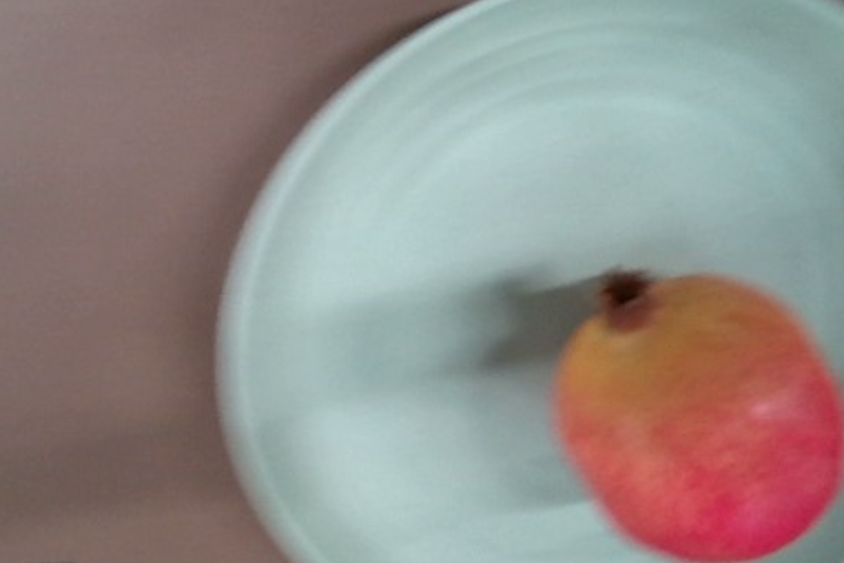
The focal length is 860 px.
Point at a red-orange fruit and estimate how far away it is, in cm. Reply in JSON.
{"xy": [703, 417], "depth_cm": 21.0}
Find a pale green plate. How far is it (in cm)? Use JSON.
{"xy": [404, 322], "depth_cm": 26.2}
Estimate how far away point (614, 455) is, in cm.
22.1
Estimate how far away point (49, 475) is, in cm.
28.1
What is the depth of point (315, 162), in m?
0.232
